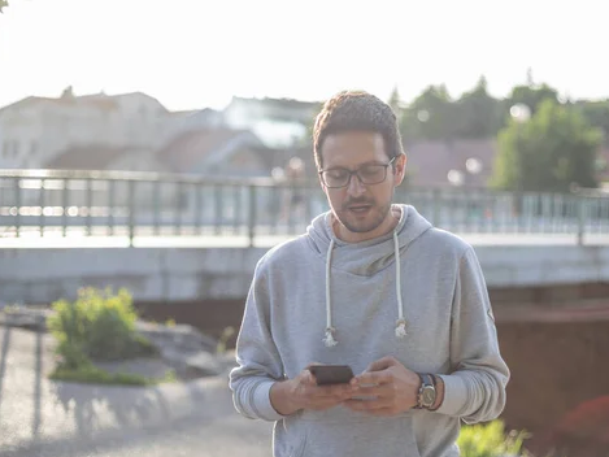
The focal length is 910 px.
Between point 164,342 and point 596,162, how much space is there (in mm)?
53412

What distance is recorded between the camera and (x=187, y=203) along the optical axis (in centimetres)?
3090

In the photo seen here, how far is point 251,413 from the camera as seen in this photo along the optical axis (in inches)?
96.3

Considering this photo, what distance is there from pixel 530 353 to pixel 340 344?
12393mm

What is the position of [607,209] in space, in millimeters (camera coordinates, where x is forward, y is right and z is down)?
(20450, 6866, -429)

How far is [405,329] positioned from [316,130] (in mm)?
579

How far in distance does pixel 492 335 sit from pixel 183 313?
999cm

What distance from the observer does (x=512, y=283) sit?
1343 centimetres

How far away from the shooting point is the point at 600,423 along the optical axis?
1270cm

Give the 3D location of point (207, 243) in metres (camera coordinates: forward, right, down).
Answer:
(12.40, -1.32, 0.20)

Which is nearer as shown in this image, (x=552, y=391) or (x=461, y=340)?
(x=461, y=340)

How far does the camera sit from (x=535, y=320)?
46.7 ft

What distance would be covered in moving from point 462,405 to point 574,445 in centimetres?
942

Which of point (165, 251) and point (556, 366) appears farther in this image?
point (556, 366)

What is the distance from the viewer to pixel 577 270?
46.9ft

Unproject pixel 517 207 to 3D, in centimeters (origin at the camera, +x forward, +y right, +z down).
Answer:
(1993, 469, -47)

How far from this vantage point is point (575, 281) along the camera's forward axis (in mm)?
14242

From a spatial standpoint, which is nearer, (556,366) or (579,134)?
(556,366)

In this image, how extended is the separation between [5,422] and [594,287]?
37.3ft

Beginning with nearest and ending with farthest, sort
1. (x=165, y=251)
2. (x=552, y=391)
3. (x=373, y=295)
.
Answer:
(x=373, y=295), (x=165, y=251), (x=552, y=391)

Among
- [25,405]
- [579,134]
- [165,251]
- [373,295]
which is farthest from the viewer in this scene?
[579,134]

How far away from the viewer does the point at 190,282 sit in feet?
36.0

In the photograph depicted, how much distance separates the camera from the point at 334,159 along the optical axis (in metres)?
2.36
